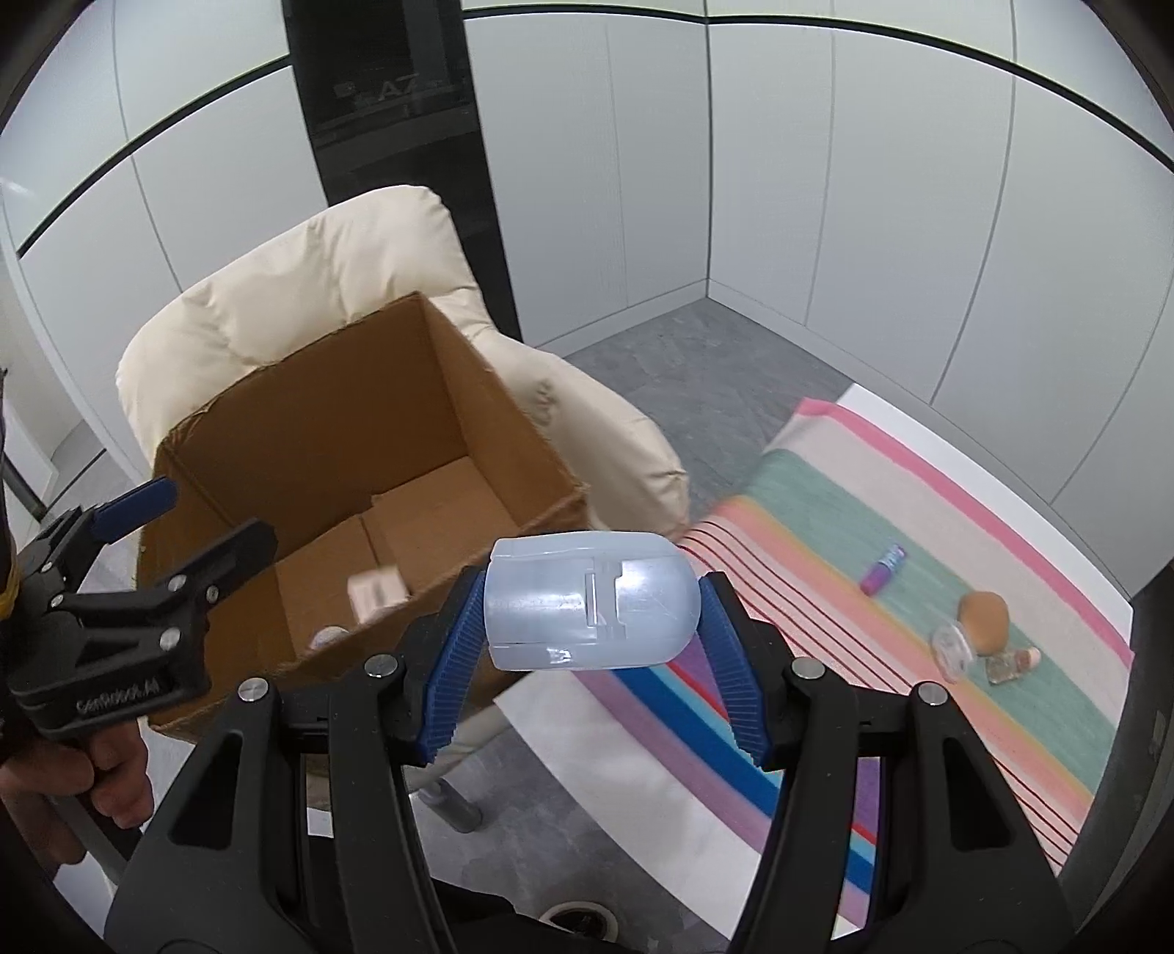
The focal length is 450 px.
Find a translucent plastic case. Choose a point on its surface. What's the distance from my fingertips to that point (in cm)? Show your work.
Where the fingertips would meet: at (593, 586), depth ≈ 12.9 cm
Translucent plastic case: at (588, 599), depth ≈ 10.6 cm
Ahead = object depth - fingertip depth = 10.6 - 12.9 = -2.3 cm
Right of the fingertips ≈ -0.1 cm
Down from the fingertips ≈ -0.3 cm
Total distance = sqrt(ahead^2 + right^2 + down^2) = sqrt((-2.3)^2 + (-0.1)^2 + (-0.3)^2) = 2.3 cm
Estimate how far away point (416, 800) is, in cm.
57.6
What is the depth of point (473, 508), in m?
0.470
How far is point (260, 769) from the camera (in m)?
0.041
